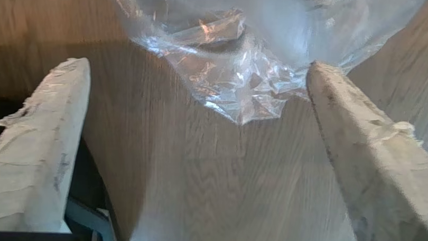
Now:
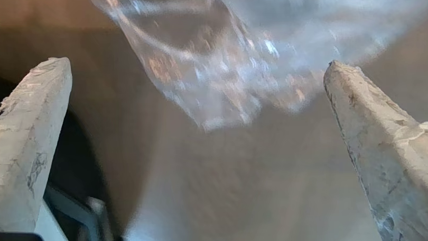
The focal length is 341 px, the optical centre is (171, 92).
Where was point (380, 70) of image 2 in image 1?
[358, 64]
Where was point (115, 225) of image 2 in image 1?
[119, 236]
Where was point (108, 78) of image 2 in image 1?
[105, 90]
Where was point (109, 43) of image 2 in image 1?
[105, 55]
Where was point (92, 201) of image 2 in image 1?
[99, 212]
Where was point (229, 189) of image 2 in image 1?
[227, 190]
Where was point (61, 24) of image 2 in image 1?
[56, 39]
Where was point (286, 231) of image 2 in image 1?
[282, 225]
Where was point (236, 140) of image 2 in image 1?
[231, 140]
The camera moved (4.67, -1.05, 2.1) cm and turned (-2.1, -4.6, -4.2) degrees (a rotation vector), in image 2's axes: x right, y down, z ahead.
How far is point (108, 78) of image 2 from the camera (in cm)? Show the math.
In image 1: (105, 90)
Lens distortion: small
With the camera's turn undone = (105, 90) rotated by (2.1, 4.6, 4.2) degrees = (134, 74)
Disparity in x = 134 - 108 = 26 px
Pixels from centre = 134 - 171 = -37 px
Depth = (focal length × move right - pixels from centre × move ahead) / disparity = (341 × 4.67 - (-37) × 2.1) / 26 = (1592.47 - (-77.7)) / 26 = 1670.17 / 26 = 64.2 cm
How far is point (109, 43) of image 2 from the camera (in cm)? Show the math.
In image 1: (105, 55)
Lens distortion: small
With the camera's turn undone = (105, 55) rotated by (2.1, 4.6, 4.2) degrees = (136, 39)
Disparity in x = 136 - 109 = 27 px
Pixels from centre = 136 - 171 = -35 px
Depth = (focal length × move right - pixels from centre × move ahead) / disparity = (341 × 4.67 - (-35) × 2.1) / 27 = (1592.47 - (-73.5)) / 27 = 1665.97 / 27 = 61.7 cm
